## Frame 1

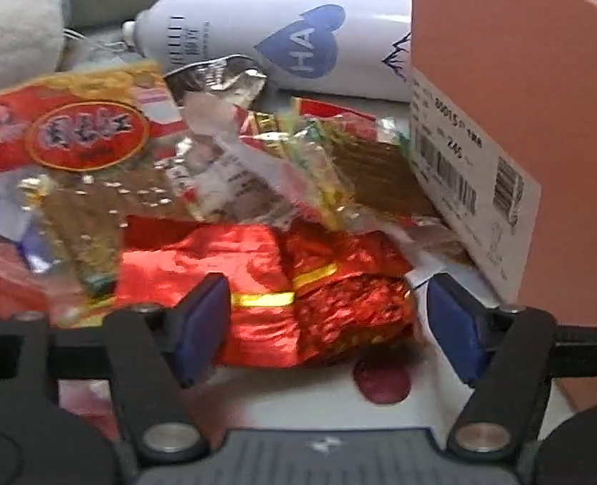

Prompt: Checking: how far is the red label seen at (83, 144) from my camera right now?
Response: 21.4 cm

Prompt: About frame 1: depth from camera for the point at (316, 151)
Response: 21.0 cm

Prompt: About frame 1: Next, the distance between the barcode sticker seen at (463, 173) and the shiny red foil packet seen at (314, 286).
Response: 7.1 cm

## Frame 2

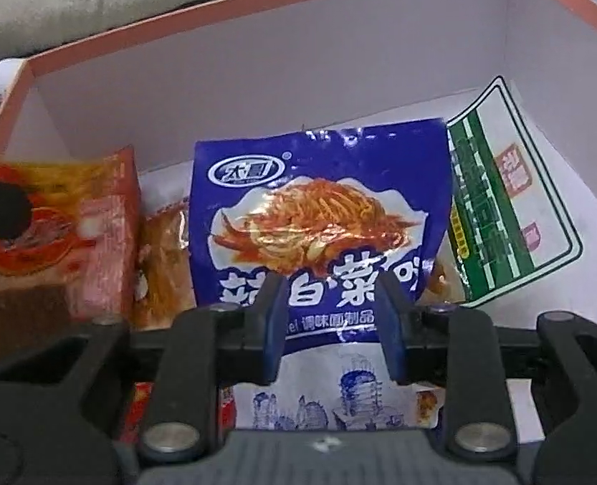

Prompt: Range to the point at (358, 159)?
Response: 21.8 cm

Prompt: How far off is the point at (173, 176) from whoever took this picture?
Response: 37.8 cm

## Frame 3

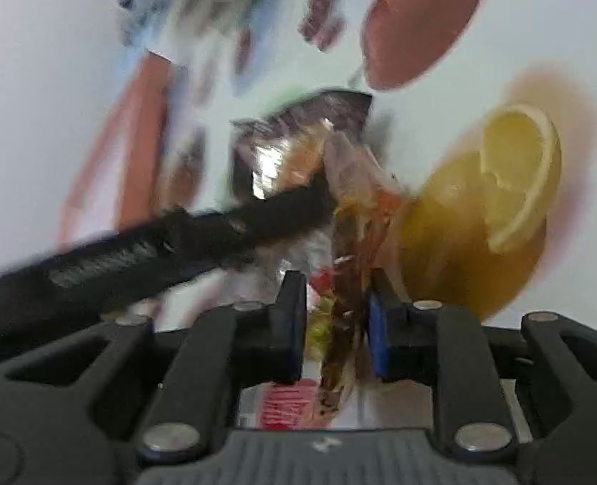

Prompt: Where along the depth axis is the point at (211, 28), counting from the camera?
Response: 51.7 cm

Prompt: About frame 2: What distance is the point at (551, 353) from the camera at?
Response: 8.0 cm

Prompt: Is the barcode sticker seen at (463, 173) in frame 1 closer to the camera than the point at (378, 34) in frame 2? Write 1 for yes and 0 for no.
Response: 1

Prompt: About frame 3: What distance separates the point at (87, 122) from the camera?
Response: 149.4 cm

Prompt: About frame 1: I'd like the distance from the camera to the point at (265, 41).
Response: 27.9 cm

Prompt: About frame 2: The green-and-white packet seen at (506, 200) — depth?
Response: 21.9 cm

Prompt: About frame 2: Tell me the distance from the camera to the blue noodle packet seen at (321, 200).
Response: 21.6 cm

